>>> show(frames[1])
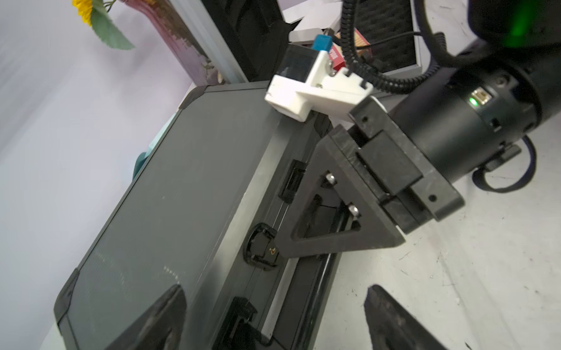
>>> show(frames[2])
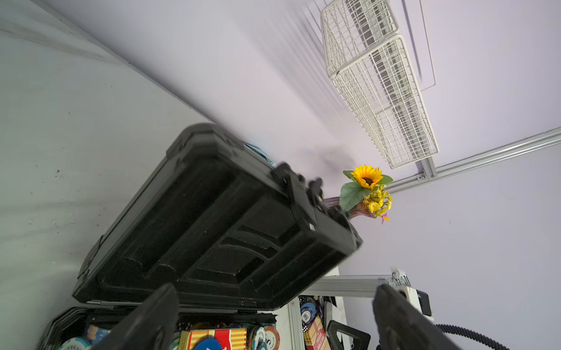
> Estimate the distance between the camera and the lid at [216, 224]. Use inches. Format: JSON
{"result_in": 7.8}
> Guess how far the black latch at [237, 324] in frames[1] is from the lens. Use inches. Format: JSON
{"result_in": 6.9}
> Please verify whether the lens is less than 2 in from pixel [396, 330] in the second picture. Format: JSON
{"result": false}
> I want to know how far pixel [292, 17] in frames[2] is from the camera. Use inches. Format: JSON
{"result_in": 14.9}
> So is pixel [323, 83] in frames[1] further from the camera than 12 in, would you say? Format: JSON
{"result": false}
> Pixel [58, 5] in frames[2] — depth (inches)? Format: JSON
{"result_in": 13.6}
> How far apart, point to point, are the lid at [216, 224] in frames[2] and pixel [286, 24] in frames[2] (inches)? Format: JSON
{"result_in": 14.1}
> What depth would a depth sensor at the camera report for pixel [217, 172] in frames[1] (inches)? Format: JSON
{"result_in": 8.7}
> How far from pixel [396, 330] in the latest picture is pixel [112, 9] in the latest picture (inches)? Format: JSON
{"result_in": 20.9}
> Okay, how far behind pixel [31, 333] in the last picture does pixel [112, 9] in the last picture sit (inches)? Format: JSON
{"result_in": 5.6}
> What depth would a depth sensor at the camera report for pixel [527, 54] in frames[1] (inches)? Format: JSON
{"result_in": 4.1}
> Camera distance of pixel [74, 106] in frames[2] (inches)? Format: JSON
{"result_in": 12.1}
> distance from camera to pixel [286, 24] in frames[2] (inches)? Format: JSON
{"result_in": 15.2}
